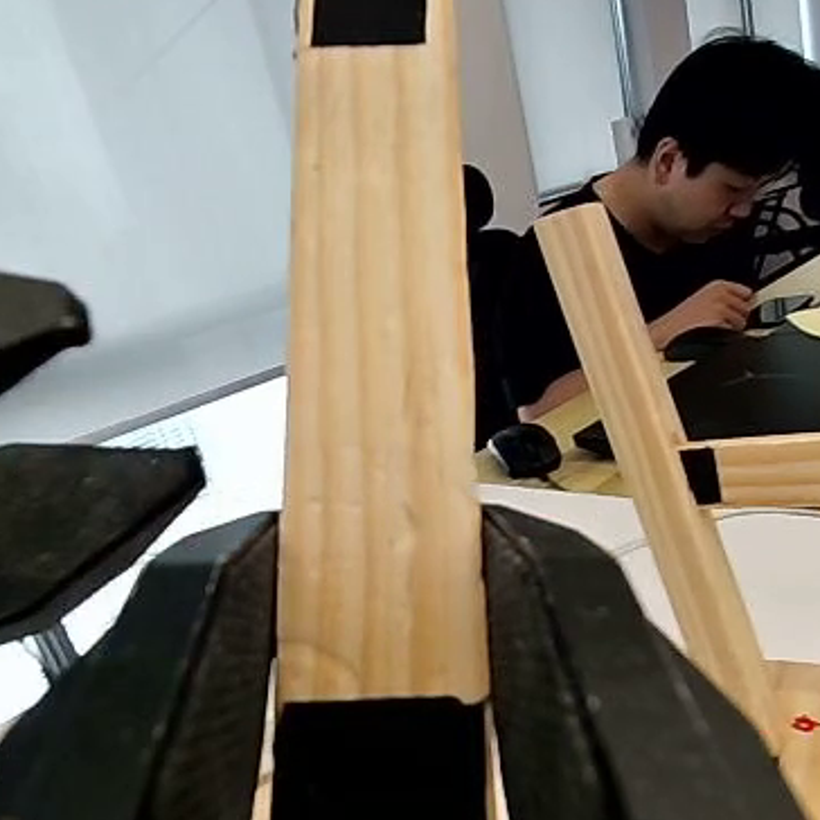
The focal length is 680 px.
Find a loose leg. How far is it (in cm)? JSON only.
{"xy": [375, 309], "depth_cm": 10.6}
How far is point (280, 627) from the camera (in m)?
0.093
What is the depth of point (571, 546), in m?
0.079
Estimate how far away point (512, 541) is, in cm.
8.4
